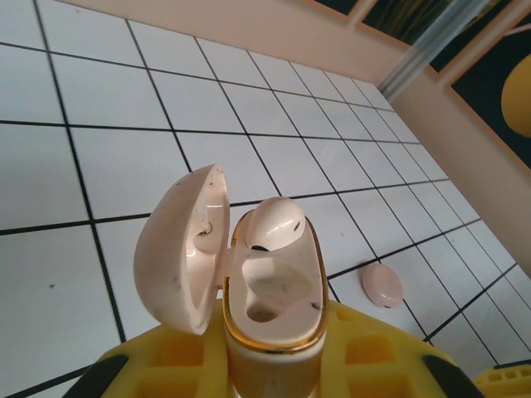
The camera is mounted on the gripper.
**If a robot misplaced the tiny pale cream earbud located at column 277, row 223 onto the lid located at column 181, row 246's location, which direction in the image fixes it, right or left?**
right

**Imagine looking back at the camera from the far side of the scene. Would the lid be on your right or left compared to the tiny pale cream earbud located at column 277, row 223?**
right

